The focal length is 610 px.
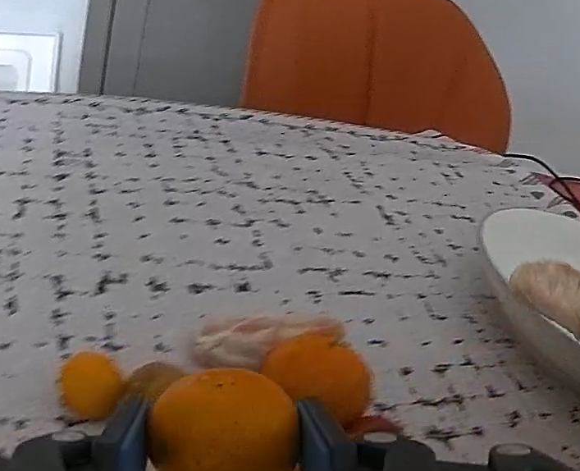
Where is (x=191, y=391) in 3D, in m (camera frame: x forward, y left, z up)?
(0.133, 0.022, -0.035)

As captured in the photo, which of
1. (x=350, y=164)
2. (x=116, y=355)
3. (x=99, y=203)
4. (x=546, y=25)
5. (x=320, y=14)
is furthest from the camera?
(x=546, y=25)

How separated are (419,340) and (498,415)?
0.190 feet

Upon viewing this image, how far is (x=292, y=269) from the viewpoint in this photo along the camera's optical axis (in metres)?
0.33

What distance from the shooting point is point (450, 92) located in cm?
92.8

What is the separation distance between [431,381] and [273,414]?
16.2 centimetres

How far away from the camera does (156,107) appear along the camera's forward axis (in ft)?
1.71

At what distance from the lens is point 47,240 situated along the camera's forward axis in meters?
0.29

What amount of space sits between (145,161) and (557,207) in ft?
1.25

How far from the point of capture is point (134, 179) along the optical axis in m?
0.38

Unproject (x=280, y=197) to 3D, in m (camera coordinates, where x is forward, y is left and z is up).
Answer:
(0.407, 0.006, 0.025)

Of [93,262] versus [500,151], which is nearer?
[93,262]

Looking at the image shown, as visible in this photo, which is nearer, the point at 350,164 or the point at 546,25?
the point at 350,164

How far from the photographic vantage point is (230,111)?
1.824ft

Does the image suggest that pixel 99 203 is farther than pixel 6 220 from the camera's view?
Yes

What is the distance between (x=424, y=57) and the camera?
0.92 m

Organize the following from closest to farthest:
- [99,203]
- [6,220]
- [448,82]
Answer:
[6,220]
[99,203]
[448,82]

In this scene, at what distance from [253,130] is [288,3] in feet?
1.05

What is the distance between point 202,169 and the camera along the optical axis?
0.42 m

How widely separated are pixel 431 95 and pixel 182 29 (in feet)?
3.19

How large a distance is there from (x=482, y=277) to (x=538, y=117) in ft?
3.25

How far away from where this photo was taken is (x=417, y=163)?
0.54m

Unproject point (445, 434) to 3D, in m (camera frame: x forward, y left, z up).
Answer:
(0.246, -0.068, -0.084)
